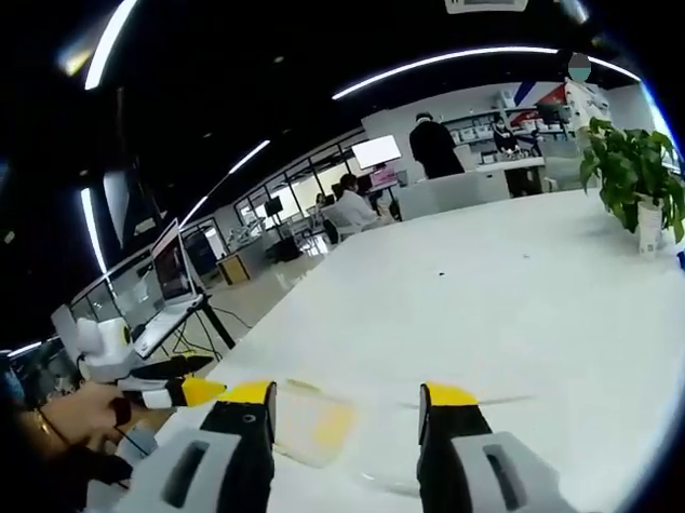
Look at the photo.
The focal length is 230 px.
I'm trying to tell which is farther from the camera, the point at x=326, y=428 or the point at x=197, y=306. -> point at x=197, y=306
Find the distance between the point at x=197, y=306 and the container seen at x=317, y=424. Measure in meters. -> 0.48
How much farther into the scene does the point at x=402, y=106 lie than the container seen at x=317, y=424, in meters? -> 3.65
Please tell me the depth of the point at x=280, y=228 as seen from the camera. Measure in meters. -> 5.16
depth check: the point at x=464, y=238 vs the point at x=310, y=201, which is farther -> point at x=310, y=201
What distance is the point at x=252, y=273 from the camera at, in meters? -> 4.43
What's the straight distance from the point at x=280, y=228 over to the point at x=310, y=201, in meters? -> 0.99
